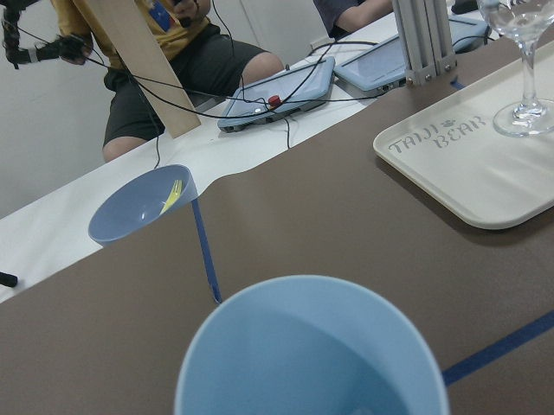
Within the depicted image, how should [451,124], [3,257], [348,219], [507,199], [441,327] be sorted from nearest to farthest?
1. [441,327]
2. [507,199]
3. [348,219]
4. [451,124]
5. [3,257]

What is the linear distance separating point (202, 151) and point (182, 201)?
37.1cm

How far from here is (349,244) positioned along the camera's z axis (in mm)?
397

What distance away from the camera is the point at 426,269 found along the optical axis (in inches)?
13.35

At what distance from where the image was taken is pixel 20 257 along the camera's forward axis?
0.931m

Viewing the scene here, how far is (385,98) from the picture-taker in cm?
59.2

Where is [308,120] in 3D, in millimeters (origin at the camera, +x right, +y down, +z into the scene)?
(68, -195, 877)

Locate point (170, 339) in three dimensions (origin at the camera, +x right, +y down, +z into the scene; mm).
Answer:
(-104, 126, 392)

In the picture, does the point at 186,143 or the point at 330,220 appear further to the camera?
the point at 186,143

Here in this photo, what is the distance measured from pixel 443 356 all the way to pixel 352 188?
228 millimetres

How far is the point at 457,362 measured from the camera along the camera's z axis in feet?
0.889

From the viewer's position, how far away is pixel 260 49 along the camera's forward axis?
1.299 metres

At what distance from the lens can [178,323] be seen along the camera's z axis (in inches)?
15.93

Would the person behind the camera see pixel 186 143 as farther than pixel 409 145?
Yes

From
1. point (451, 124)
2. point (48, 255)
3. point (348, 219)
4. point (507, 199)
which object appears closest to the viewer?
point (507, 199)

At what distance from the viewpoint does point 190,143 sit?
1.047 meters

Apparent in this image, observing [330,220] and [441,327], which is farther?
[330,220]

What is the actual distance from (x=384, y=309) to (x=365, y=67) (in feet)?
2.740

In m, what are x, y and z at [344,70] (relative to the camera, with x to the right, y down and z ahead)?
(0.156, -0.327, 0.944)

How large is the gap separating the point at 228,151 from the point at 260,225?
47.3 centimetres

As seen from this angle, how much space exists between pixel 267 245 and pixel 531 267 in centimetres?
24.6

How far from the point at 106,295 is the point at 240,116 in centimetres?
59.2

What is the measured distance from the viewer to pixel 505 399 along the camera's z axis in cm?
24.4
